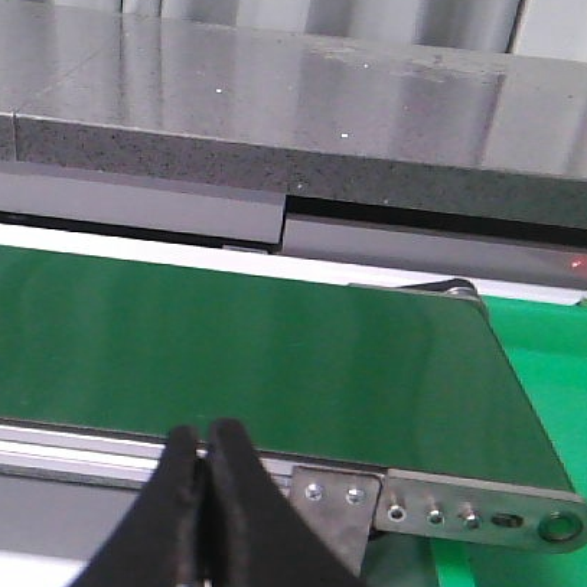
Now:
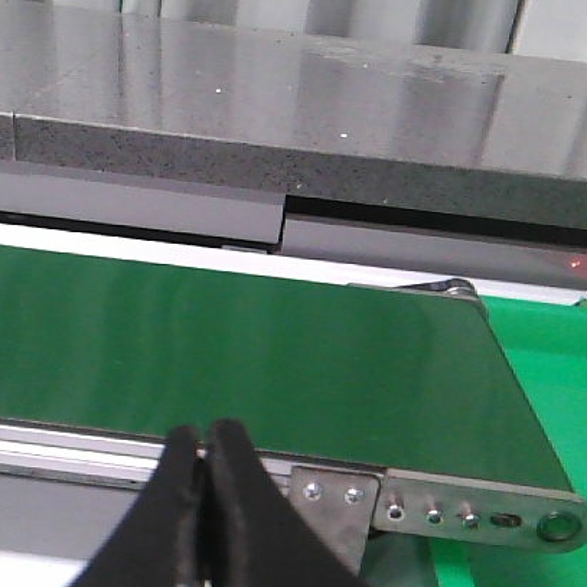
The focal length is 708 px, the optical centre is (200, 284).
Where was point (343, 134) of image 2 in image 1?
[344, 134]
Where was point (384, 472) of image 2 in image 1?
[385, 472]
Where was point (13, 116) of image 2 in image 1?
[14, 116]
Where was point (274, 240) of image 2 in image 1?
[275, 240]
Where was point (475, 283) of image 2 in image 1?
[476, 283]
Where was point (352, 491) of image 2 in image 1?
[353, 491]
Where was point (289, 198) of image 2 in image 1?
[289, 198]
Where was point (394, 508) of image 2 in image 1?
[395, 508]
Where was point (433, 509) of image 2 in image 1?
[434, 510]
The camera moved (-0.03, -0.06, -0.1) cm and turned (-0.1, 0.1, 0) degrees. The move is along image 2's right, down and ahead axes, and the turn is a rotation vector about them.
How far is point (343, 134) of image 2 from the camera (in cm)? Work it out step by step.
Same point in image 1: (344, 134)
Lens distortion: small
Without the rotation = (344, 134) rotated by (0.1, -0.1, 0) degrees = (343, 133)
Parallax in y = 133 - 134 = -1 px, too small to triangulate
Depth by eye ≈ 59.0 cm
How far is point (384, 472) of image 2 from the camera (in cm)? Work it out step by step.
Same point in image 1: (385, 472)
Lens distortion: small
Without the rotation = (385, 472) rotated by (0.1, -0.1, 0) degrees = (384, 471)
Parallax in y = 471 - 472 = -1 px, too small to triangulate
Depth by eye ≈ 27.3 cm
